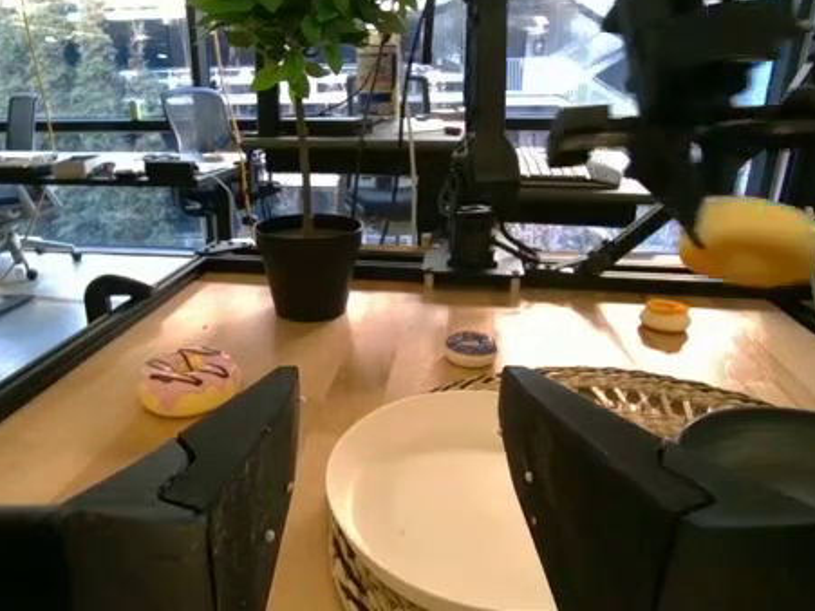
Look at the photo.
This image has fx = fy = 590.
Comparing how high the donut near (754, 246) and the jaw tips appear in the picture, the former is higher.
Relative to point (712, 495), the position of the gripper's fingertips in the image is higher.
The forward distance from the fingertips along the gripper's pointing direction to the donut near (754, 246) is 9 in.
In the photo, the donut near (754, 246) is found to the right of the gripper.
